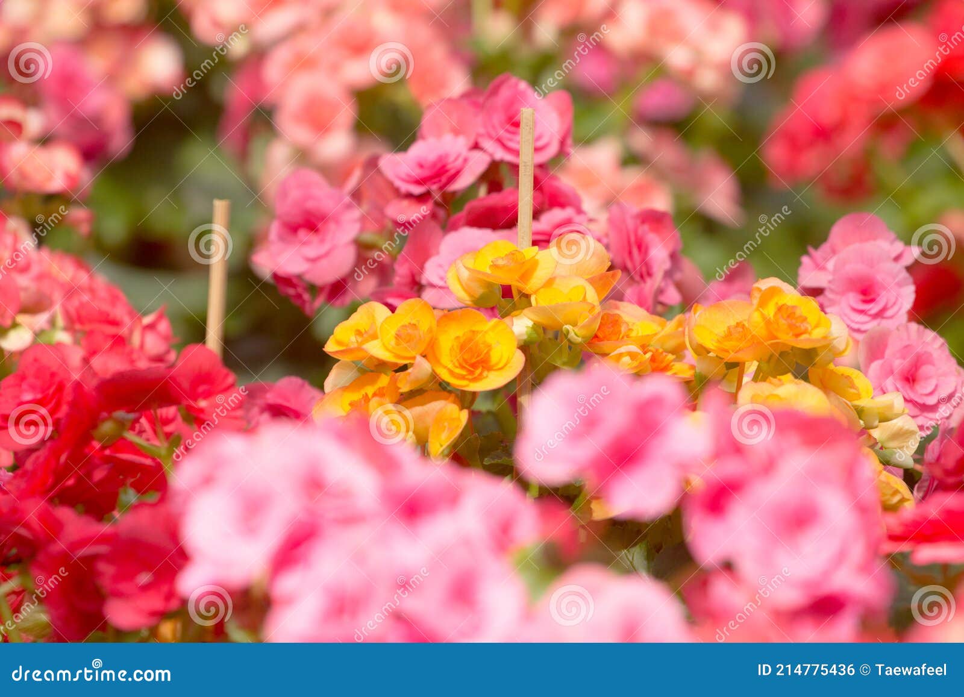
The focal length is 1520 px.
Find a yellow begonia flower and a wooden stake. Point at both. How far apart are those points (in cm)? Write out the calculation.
Yellow begonia flower: pixel (499, 272), depth ≈ 75.7 cm
Wooden stake: pixel (525, 228), depth ≈ 78.2 cm
Difference in the image plane ≈ 2.8 cm
Depth difference = 78.2 - 75.7 = 2.5 cm
Straight-line distance = √(difference in the image plane² + depth difference²) = √(2.8² + 2.5²) = 3.8 cm
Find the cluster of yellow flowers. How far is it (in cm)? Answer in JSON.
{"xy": [605, 329], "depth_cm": 79.4}
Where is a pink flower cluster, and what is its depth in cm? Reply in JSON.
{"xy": [382, 544], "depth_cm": 62.7}
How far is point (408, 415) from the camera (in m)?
0.746
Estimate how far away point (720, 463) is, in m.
0.647
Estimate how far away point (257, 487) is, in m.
0.638
